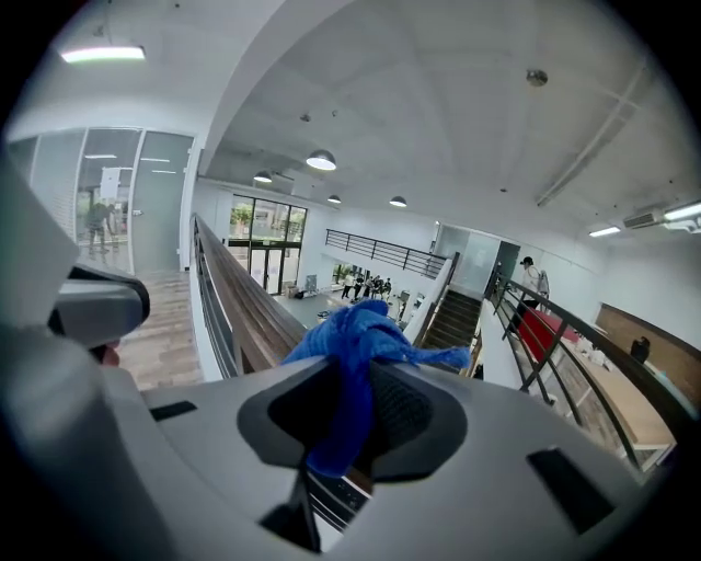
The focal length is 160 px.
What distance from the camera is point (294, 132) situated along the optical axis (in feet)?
10.789

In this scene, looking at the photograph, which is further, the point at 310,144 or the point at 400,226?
the point at 400,226

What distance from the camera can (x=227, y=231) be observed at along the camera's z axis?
17.222 ft

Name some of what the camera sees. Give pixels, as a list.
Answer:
- cloth (354, 350)
- handrail (238, 301)

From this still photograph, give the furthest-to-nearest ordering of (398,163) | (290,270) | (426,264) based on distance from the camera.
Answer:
(290,270) → (426,264) → (398,163)

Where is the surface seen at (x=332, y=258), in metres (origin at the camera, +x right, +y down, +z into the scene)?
(-1.204, -1.038, 9.866)

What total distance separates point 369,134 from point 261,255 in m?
6.266

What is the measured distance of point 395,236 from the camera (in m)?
6.817

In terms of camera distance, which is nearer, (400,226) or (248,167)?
(248,167)

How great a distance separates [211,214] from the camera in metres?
4.639

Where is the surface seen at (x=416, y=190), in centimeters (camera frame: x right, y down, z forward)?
(232.3, -307.0, 534.4)

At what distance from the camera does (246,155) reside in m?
4.342

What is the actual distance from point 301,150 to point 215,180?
3002mm

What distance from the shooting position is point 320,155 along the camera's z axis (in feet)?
7.620

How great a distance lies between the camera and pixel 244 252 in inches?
244.86

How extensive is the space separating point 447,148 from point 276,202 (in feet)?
21.683

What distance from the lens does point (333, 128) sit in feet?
10.293

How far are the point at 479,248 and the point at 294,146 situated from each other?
7769 mm
